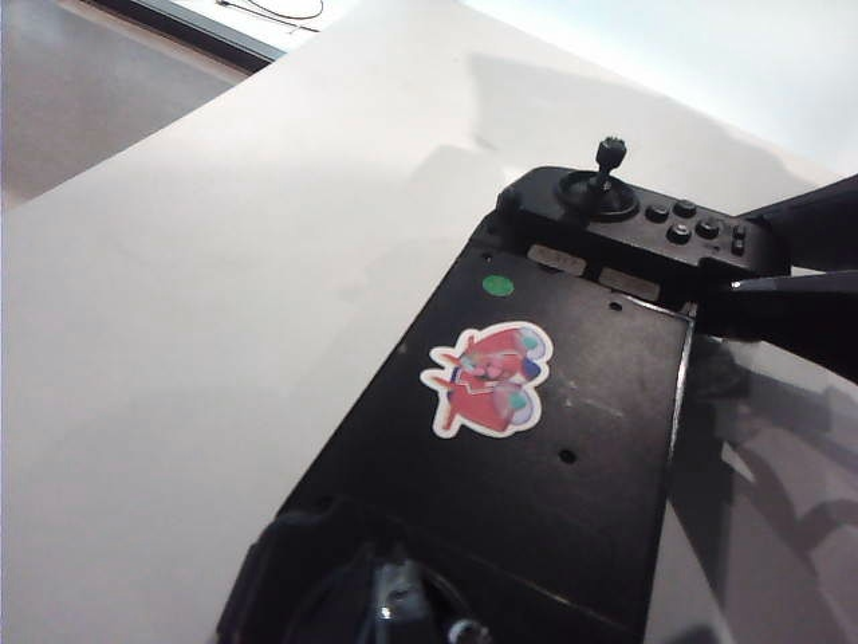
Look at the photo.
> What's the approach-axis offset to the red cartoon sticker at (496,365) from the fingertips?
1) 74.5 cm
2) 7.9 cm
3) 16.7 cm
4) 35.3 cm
2) 7.9 cm
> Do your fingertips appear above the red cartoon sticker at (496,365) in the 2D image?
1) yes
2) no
2) no
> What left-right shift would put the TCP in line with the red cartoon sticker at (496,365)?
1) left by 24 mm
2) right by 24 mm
2) right by 24 mm
